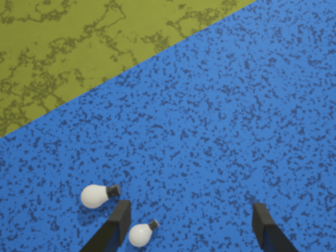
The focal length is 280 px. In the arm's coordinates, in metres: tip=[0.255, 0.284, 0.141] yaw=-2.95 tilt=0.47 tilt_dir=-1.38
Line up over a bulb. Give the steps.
Bulb: pixel (142, 233)
Where the gripper would land: (192, 213)
Error right in the picture ≈ -0.061 m
Error up in the picture ≈ -0.026 m
Picture right, in the arm's axes = (cos(yaw), sin(yaw)) = (cos(-2.95), sin(-2.95)) = (-0.982, -0.190)
Picture up, in the arm's axes = (-sin(yaw), cos(yaw)) = (0.190, -0.982)
Move = error right × picture right + error up × picture up = -0.061 × (-0.982, -0.190) + (-0.026) × (0.190, -0.982) = (0.055, 0.037) m
Goal = tip + move = (0.255, 0.284) + (0.055, 0.037) = (0.310, 0.321) m
Length of the move = √(0.055² + 0.037²) = 0.066 m
Lined up before the move (within 0.02 m)? 0.066 ≥ 0.02, so no
